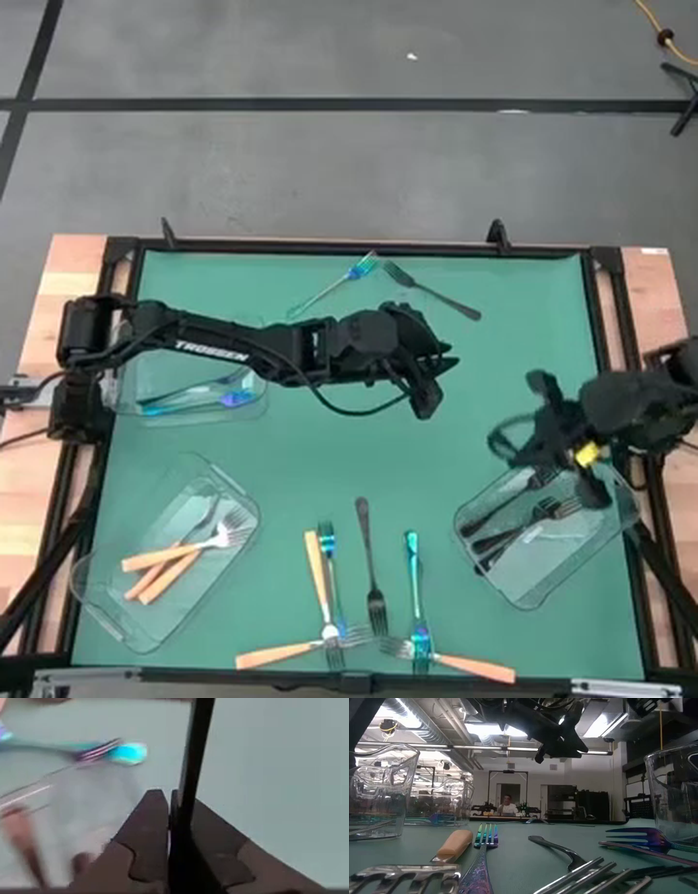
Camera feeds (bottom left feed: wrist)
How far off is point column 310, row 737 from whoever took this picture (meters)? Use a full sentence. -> Seen from the camera, point column 310, row 737 lies at a depth of 0.364 m.
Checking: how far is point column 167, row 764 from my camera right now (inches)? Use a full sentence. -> Point column 167, row 764 lies at roughly 14.1 in from the camera.
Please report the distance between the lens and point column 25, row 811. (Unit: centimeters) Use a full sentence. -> The z-distance from the camera to point column 25, row 811 is 34.7 cm.
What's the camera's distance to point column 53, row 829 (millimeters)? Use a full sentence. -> The distance between the lens and point column 53, row 829 is 341 mm.
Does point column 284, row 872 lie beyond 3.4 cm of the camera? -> yes
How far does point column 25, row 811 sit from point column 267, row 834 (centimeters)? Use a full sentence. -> As the crow flies, point column 267, row 834 to point column 25, row 811 is 21.1 cm.
